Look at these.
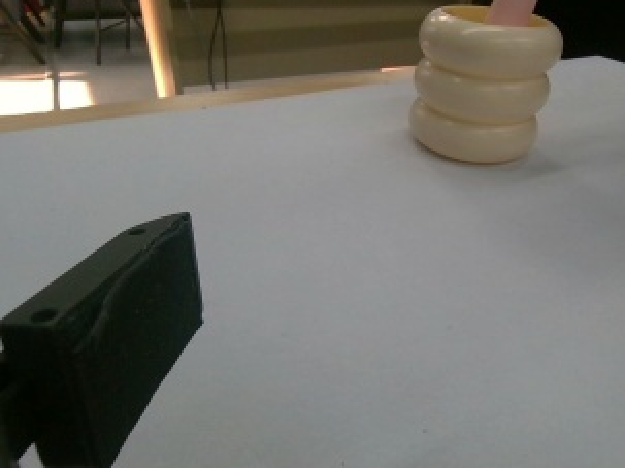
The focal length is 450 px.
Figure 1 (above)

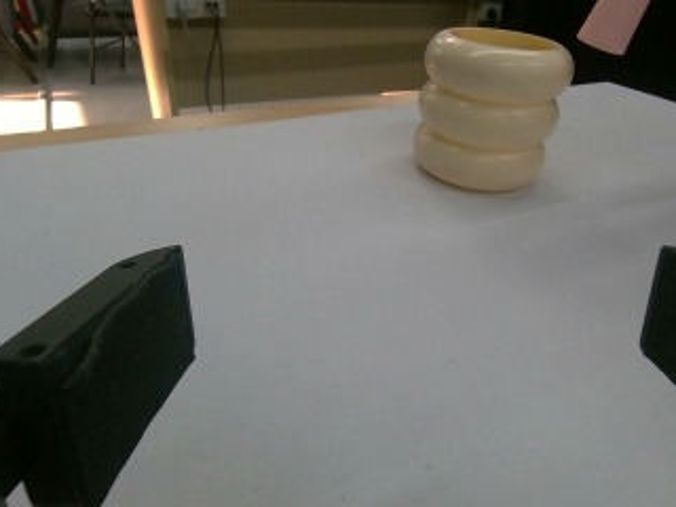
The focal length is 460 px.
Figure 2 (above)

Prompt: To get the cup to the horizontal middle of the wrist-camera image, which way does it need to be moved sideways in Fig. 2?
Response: left

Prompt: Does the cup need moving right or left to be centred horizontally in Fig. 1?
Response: left

